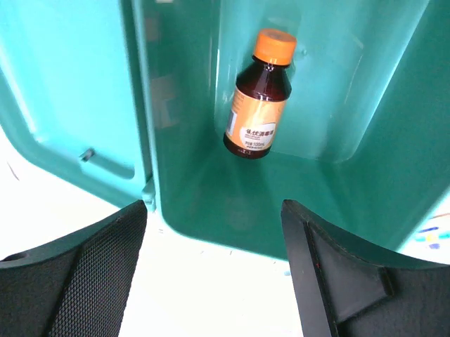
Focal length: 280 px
What's the range from the camera to the orange label at pixel x=254, y=119? Round it. Answer in a sentence. -> Relative to the camera, the orange label at pixel x=254, y=119 sits at a depth of 9 in.
How far does the hand need to go straight ahead to be even with the orange-capped bottle at pixel x=263, y=86? Round it. Answer in a sentence. -> The gripper's remaining advance to be level with the orange-capped bottle at pixel x=263, y=86 is 4 in.
Is the closest approach of the TCP's axis to the orange label at pixel x=254, y=119 within 2 in? Answer yes or no. -> Yes
